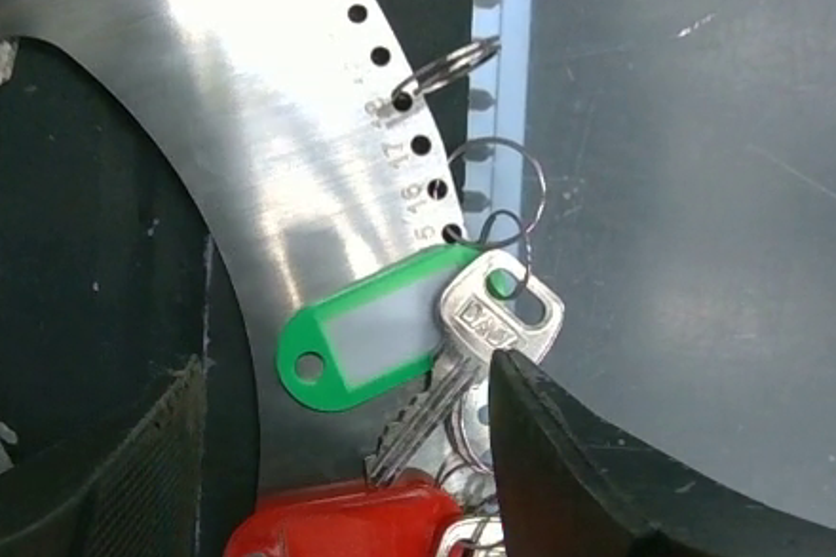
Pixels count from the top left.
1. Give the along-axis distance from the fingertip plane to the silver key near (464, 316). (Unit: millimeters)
~18 mm
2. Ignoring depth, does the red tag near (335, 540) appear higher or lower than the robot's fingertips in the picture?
lower
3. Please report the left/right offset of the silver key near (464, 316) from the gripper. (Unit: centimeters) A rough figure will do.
right: 2 cm
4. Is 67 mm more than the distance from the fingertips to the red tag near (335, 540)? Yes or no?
yes
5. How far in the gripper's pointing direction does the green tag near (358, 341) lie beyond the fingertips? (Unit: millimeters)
~13 mm
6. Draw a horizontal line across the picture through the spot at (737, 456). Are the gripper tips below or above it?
above
